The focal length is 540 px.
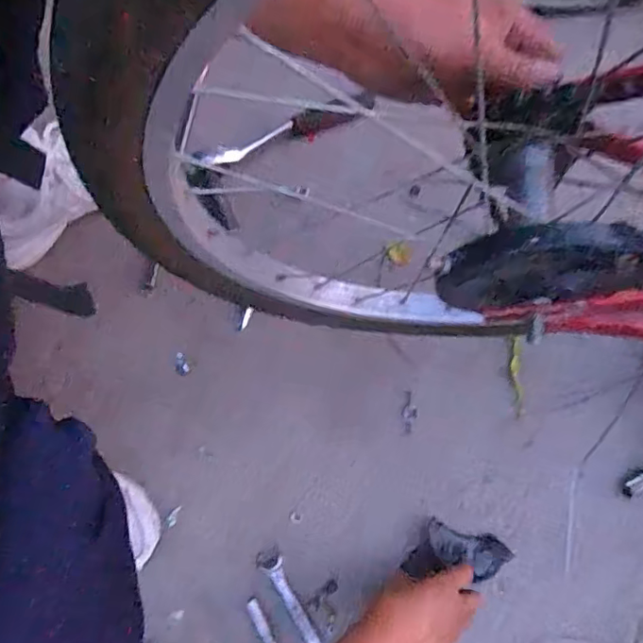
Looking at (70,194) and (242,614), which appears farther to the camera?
(70,194)

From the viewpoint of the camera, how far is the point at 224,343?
615 millimetres

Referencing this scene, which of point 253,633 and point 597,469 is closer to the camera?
point 253,633

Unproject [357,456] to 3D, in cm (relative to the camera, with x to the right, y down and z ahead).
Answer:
(4.0, 15.3, 58.7)

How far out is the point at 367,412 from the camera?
0.604 meters

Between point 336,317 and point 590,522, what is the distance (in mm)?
365

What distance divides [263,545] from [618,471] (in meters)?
0.397

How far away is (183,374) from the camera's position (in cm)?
60.3

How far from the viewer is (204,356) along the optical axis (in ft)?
1.999

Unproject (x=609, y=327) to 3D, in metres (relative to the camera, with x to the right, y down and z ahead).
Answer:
(0.174, 0.005, 0.329)

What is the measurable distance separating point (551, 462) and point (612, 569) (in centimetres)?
12.6

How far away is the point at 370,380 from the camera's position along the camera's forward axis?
24.06 inches

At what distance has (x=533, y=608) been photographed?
531 mm

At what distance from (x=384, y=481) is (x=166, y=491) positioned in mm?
239

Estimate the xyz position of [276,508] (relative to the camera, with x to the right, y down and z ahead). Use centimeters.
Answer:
(-5.0, 20.6, 56.4)

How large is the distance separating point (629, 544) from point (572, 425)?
138mm

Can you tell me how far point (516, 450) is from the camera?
1.933ft

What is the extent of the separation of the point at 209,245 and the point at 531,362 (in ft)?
1.336

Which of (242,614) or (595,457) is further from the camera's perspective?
(595,457)

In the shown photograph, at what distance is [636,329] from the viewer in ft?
1.073

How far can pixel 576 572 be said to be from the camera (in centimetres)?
54.2
